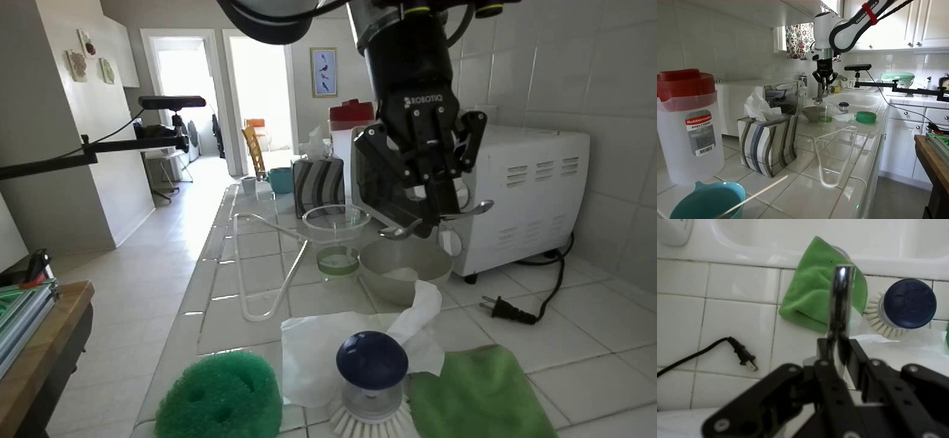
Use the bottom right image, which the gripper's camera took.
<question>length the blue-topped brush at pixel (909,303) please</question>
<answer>Approximately 9.1 cm</answer>
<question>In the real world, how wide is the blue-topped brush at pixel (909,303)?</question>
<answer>Approximately 5.6 cm</answer>
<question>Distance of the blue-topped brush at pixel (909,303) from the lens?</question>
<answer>Approximately 25.1 cm</answer>
